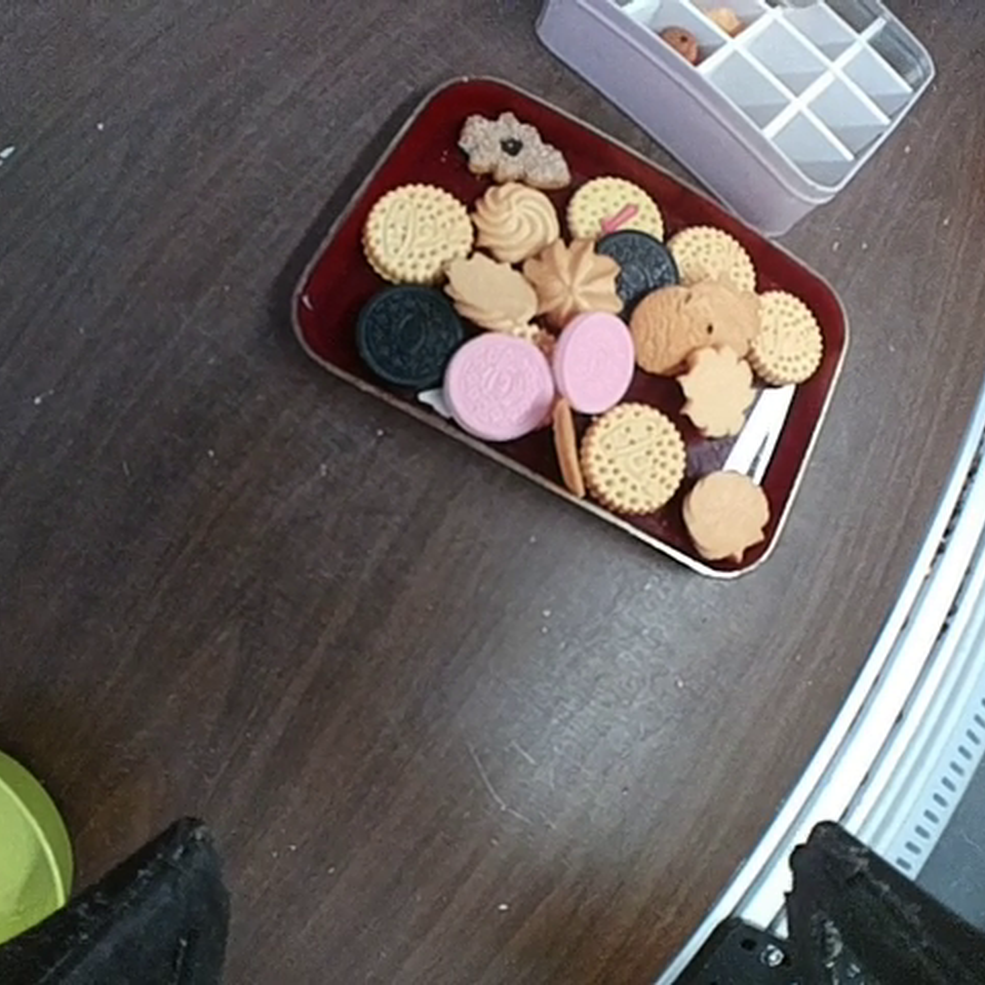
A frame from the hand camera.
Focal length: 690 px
To slide the red tray at (339,282) toward the centre of the photo, which side of it should I push, left or right?
Left.
If you were moving the pale compartment box at (791,103) instead, would you move it right or left, as the camera sees it, to put it dead centre?
Left.
